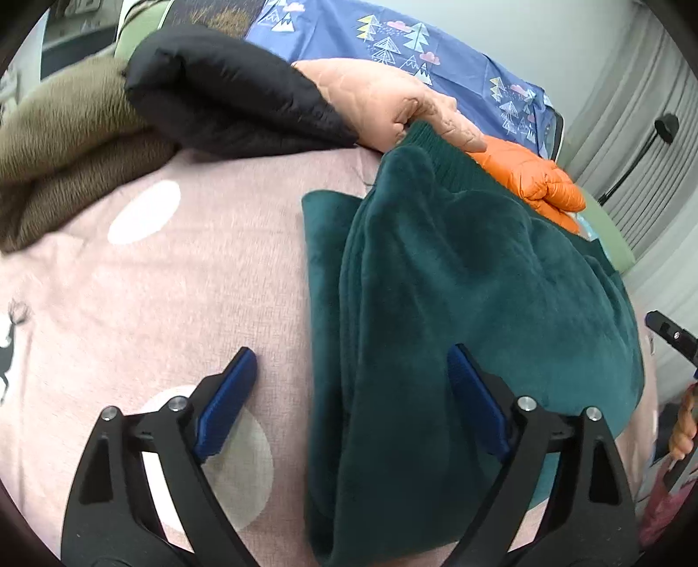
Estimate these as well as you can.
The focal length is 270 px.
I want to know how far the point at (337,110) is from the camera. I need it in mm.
266 millimeters, roughly.

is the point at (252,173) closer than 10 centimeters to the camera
Nope.

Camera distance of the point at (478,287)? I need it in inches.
Somewhere near 5.0 inches.

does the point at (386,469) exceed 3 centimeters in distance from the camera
Yep.

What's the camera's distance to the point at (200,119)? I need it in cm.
Estimated at 15.6 centimeters.

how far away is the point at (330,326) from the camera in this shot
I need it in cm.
Roughly 11.7 centimeters from the viewpoint.

